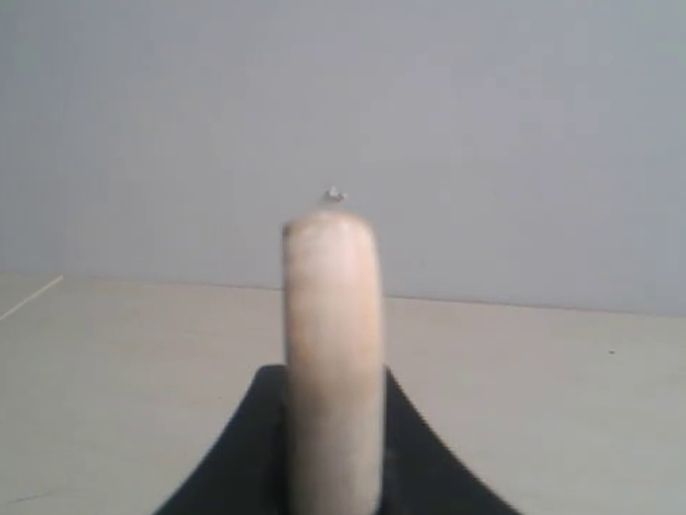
Point (23, 44) lies at roughly 86.7 centimetres from the camera.
Between point (555, 501) and point (120, 16), the one closer to the camera is point (555, 501).
The estimated depth of point (52, 258) from the camera is 107.4 centimetres.
Seen from the camera, point (632, 331) lies at a depth of 63.8 centimetres.
